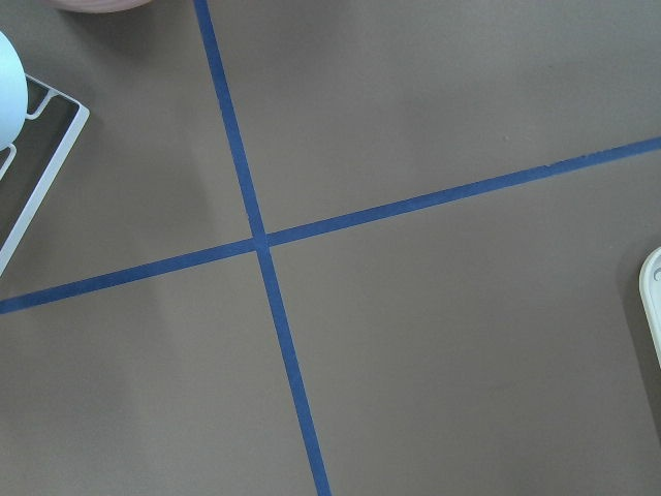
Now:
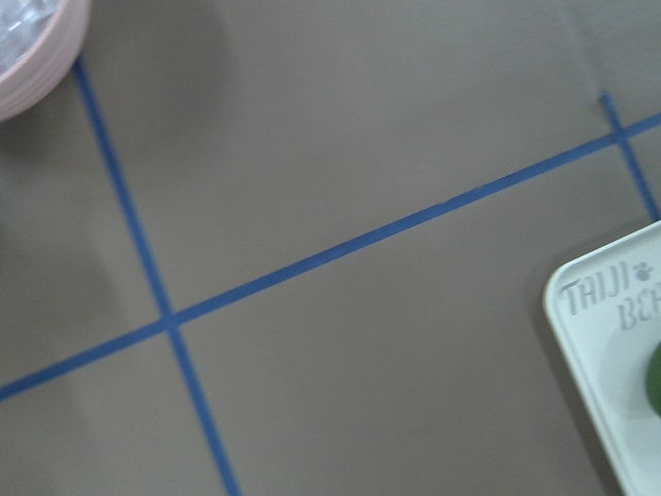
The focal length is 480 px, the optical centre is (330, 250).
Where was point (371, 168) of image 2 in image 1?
[480, 119]
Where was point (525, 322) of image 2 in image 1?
[613, 298]
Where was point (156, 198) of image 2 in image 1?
[261, 117]
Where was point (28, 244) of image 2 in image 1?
[126, 144]
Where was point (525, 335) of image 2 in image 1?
[611, 310]
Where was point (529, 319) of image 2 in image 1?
[617, 295]
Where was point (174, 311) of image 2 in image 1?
[266, 232]
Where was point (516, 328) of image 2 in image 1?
[604, 302]
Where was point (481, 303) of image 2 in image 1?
[572, 272]
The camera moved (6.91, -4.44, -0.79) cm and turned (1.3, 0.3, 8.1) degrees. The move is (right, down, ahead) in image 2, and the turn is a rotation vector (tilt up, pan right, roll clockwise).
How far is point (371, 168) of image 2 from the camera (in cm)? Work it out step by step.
Match in image 1: (480, 119)
Lens distortion: small
Corrected for the turn = (480, 119) rotated by (-1.3, -0.3, -8.1) degrees = (457, 111)
Disparity in x = 457 − 371 = 86 px
Pixels from centre = 457 − 330 = 127 px
Depth = (focal length × move right − pixels from centre × move ahead) / disparity = (480 × 6.91 − 127 × (-0.79)) / 86 = (3316.8 − (-100.33)) / 86 = 3417.13 / 86 = 39.7 cm
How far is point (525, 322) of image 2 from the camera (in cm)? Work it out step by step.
Match in image 1: (613, 298)
Lens distortion: small
Corrected for the turn = (613, 298) rotated by (-1.3, -0.3, -8.1) degrees = (615, 269)
Disparity in x = 615 − 525 = 90 px
Pixels from centre = 615 − 330 = 285 px
Depth = (focal length × move right − pixels from centre × move ahead) / disparity = (480 × 6.91 − 285 × (-0.79)) / 90 = (3316.8 − (-225.15)) / 90 = 3541.95 / 90 = 39.4 cm
